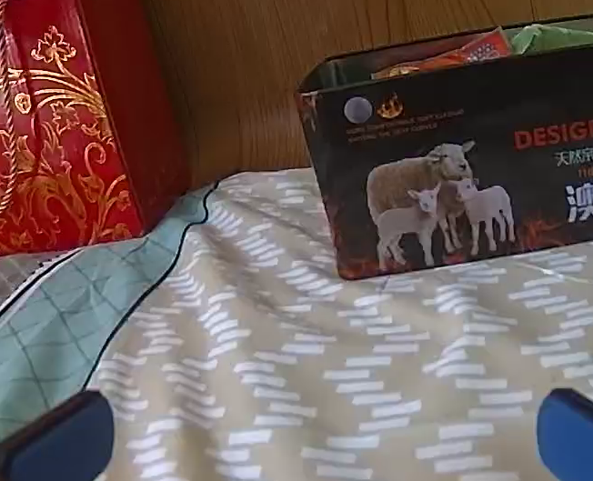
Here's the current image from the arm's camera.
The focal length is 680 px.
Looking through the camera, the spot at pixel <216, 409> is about 0.227 m away.
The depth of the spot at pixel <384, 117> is 0.262 m.
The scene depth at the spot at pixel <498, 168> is 0.263 m.
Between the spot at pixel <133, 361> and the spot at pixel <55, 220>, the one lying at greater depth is the spot at pixel <55, 220>.
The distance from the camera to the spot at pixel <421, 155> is 0.266 m.
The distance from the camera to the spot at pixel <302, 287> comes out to 0.295 m.
